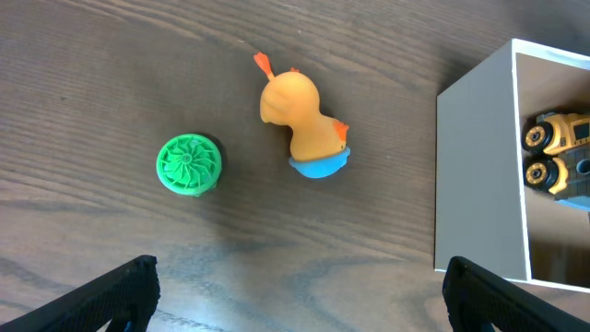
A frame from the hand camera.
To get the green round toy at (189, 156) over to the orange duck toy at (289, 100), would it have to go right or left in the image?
right

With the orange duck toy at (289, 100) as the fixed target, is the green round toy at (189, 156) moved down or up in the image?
up

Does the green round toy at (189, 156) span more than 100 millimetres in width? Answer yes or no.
no

